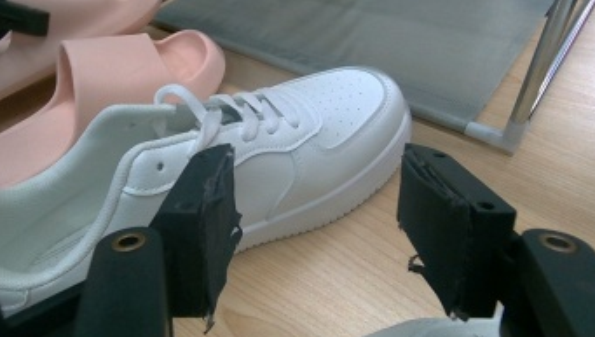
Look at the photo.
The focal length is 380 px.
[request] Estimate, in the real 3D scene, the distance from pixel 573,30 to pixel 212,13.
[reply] I get 38.3cm.
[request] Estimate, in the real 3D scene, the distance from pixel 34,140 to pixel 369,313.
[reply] I get 29.3cm.
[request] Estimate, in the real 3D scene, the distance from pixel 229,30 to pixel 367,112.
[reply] I get 26.3cm.
